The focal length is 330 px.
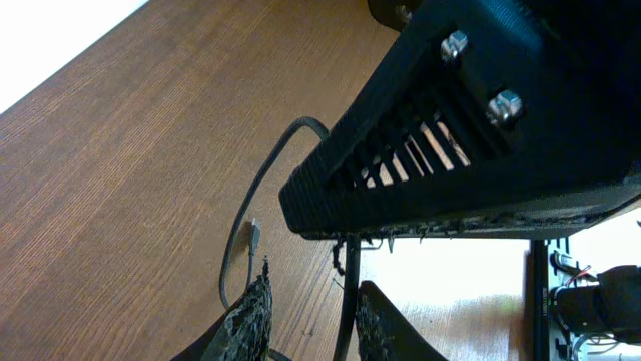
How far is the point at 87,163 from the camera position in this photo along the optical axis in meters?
0.368

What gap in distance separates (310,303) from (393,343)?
1.143ft

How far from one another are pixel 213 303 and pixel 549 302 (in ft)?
1.571

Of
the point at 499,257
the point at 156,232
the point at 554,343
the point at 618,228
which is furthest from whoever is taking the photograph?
the point at 618,228

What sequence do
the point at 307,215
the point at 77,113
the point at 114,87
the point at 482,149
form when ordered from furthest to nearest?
the point at 114,87
the point at 77,113
the point at 307,215
the point at 482,149

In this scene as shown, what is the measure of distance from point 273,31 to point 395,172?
0.549 meters

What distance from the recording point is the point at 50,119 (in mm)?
374

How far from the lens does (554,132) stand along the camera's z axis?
6.0 cm

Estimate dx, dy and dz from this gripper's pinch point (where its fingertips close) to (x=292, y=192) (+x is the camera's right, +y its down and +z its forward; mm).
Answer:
(-8, -30, 2)

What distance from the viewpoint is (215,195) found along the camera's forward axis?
0.405m

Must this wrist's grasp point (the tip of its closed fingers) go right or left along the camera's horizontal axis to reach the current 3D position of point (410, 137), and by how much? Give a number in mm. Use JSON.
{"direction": "right", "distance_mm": 24}

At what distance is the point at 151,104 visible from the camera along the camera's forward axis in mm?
426

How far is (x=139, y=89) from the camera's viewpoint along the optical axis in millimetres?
429

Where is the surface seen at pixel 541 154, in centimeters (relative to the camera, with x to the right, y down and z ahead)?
(4.1, -0.5, 6.1)

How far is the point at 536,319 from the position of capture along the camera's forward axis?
1.587 ft

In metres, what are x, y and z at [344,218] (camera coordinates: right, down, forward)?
(0.006, 0.010, 0.087)

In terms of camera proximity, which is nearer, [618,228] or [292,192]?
[292,192]

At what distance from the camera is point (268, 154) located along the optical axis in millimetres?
454

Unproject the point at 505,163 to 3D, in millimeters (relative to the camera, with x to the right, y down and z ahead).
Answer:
(37, -3, 65)

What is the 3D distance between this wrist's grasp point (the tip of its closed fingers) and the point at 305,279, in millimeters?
316

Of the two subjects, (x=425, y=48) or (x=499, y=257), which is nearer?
(x=425, y=48)

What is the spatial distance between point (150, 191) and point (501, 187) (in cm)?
39.4

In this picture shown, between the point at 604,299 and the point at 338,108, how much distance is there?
17.68 inches

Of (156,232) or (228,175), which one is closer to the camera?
(156,232)

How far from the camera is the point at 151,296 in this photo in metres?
0.336

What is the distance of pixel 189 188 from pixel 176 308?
0.138 meters

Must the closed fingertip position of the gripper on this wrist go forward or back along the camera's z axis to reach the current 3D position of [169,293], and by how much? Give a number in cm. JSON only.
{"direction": "forward", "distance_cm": 24.7}
